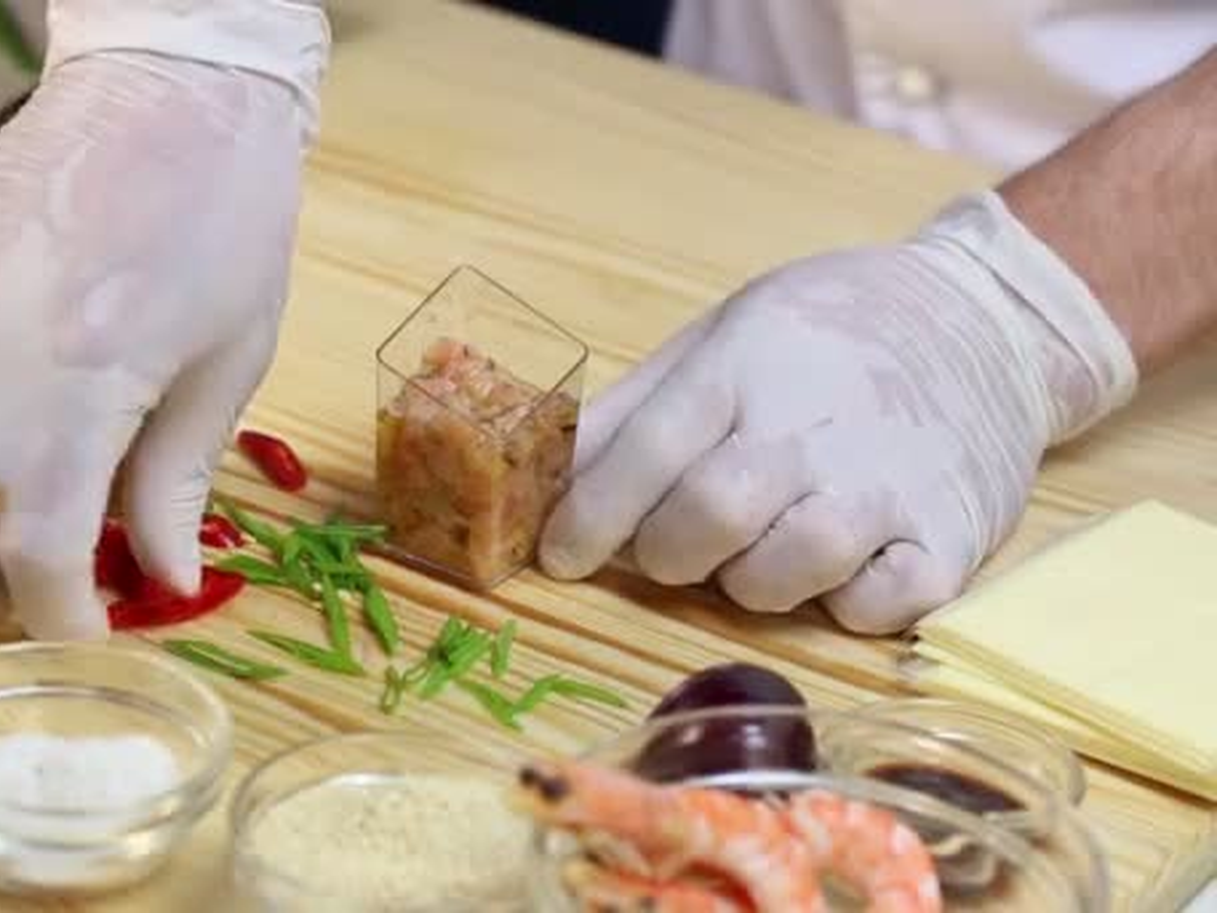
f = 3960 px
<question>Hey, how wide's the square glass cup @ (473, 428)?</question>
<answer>Something like 49 millimetres.</answer>
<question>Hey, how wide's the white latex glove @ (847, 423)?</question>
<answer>Something like 93 millimetres.</answer>
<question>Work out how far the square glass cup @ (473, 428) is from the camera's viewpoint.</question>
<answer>That's 983 millimetres.</answer>
